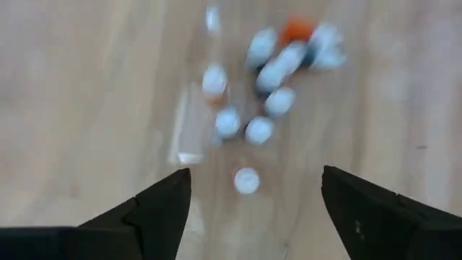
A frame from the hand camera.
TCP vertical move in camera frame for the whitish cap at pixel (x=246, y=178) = Down.
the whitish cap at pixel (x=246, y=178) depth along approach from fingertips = 4.7 centimeters.
